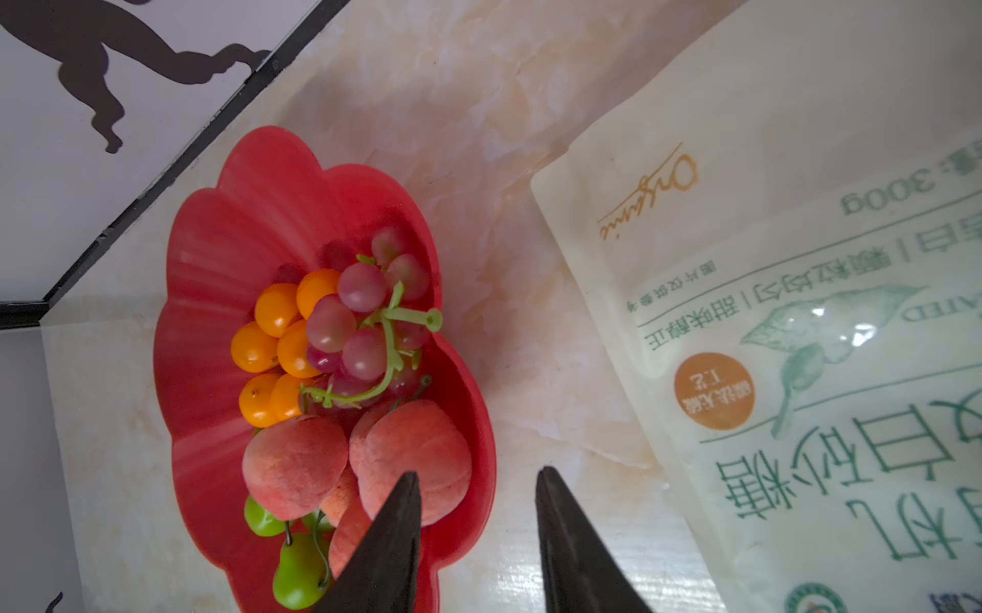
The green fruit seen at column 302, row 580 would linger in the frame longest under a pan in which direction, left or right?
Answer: Left
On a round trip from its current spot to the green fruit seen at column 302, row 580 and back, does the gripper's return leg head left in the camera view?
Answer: No
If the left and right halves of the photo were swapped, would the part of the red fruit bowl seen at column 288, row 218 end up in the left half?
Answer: No
